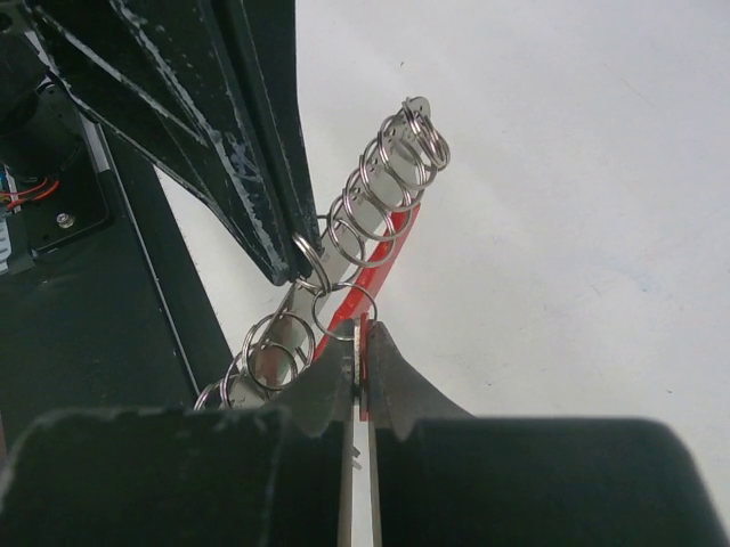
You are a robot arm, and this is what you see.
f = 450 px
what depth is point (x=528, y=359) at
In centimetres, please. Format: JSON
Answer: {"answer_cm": 32.2}
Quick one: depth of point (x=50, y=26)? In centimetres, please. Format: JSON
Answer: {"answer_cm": 10.3}
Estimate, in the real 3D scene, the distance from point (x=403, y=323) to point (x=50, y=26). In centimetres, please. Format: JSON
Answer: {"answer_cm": 27.3}
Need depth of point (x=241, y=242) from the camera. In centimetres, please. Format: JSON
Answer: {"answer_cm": 11.6}
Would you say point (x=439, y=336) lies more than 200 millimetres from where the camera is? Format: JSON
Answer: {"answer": true}
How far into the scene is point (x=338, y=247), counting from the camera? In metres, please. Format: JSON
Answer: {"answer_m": 0.123}
